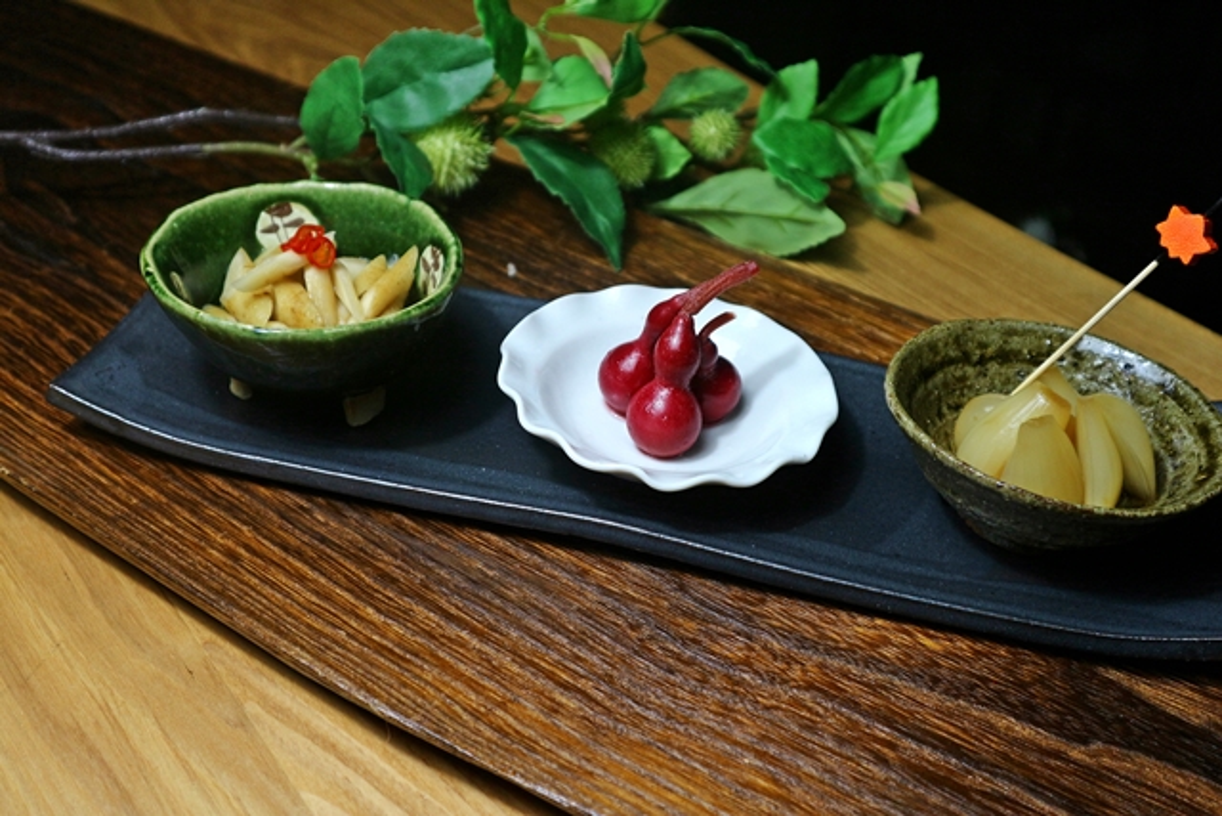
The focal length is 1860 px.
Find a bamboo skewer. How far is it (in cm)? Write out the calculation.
Location: (1106, 308)
Edges: (1011, 392), (1221, 205)
Size in pixels = sqrt((1221 - 1011)^2 + (392 - 205)^2) = 281 px
True size: about 7.6 cm
Distance = focal length * true size / size in pixels = 1860 * 7.6 / 281 = 50.3 cm
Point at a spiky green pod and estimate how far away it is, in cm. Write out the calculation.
Location: (455, 151)
Edges: (455, 115), (455, 193)
Size in pixels = 193 - 115 = 78 px
True size: about 2.6 cm
Distance = focal length * true size / size in pixels = 1860 * 2.6 / 78 = 62.0 cm
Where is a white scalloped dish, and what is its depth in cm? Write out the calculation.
Location: (604, 434)
Edges: (501, 362), (833, 419)
Size in pixels = sqrt((833 - 501)^2 + (419 - 362)^2) = 337 px
True size: about 9.6 cm
Distance = focal length * true size / size in pixels = 1860 * 9.6 / 337 = 53.0 cm
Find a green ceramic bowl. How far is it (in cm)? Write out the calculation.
Location: (300, 350)
Edges: (144, 274), (453, 293)
Size in pixels = sqrt((453 - 144)^2 + (293 - 274)^2) = 310 px
True size: about 8.6 cm
Distance = focal length * true size / size in pixels = 1860 * 8.6 / 310 = 51.6 cm
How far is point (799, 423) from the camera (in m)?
0.513
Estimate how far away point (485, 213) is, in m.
0.646
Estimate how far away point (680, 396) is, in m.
0.503
